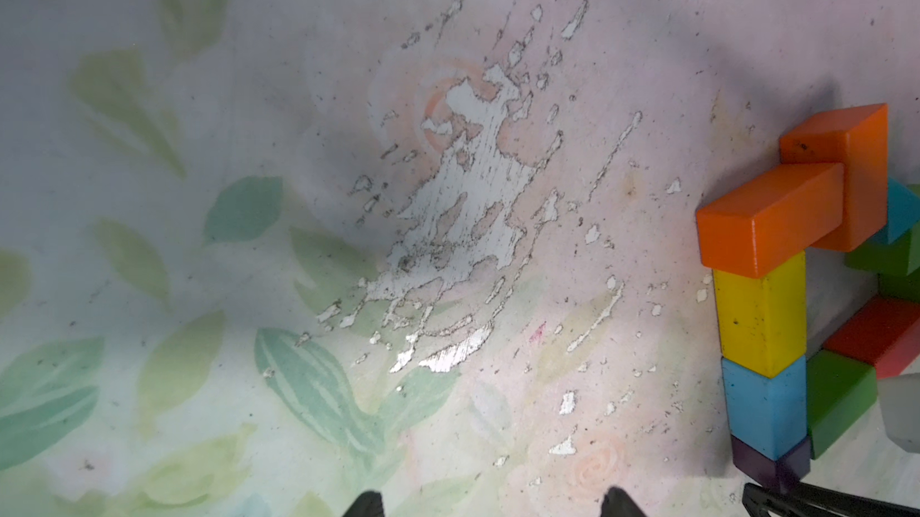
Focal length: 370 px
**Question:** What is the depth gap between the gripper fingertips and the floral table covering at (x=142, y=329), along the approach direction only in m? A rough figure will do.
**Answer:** 0.03 m

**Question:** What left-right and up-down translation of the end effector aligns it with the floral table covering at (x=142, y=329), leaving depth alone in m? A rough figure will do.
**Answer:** left 0.11 m and up 0.02 m

